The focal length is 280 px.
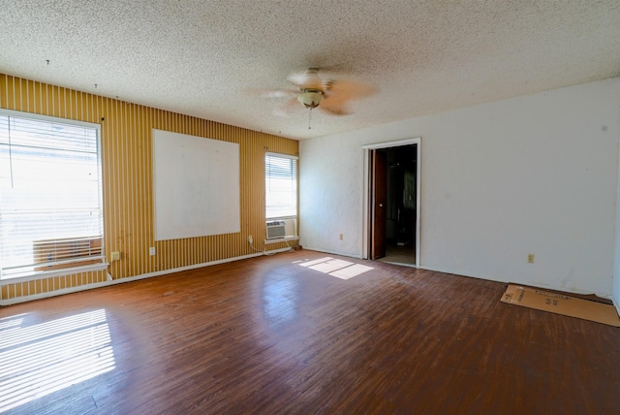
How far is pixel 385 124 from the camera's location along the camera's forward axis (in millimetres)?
5047

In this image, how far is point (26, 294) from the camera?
325 centimetres

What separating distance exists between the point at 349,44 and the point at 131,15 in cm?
172

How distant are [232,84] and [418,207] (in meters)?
3.39

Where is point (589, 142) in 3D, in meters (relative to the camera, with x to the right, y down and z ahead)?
(3.30, -0.77, 3.27)

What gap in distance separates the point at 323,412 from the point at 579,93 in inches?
173

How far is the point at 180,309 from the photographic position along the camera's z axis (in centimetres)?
300

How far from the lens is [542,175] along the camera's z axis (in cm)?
357

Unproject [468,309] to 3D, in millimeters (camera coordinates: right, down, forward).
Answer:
(1703, 1099, 2984)

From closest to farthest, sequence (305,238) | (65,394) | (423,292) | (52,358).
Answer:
1. (65,394)
2. (52,358)
3. (423,292)
4. (305,238)

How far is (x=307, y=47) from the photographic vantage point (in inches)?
98.8

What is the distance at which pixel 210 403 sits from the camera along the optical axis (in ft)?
5.36

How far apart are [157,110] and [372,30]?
3509 mm

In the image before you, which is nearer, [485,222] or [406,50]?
[406,50]

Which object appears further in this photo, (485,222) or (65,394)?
(485,222)

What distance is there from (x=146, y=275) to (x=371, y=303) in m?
3.34

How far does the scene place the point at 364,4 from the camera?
1943 millimetres

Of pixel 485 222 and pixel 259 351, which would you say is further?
pixel 485 222

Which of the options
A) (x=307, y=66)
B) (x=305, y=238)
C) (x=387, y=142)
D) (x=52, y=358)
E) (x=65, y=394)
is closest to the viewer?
(x=65, y=394)

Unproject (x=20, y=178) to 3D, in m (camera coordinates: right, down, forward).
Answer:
(-3.33, -0.33, 3.20)

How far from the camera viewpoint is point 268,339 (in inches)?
93.5

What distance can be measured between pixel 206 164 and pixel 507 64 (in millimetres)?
4376

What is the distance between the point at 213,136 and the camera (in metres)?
4.96
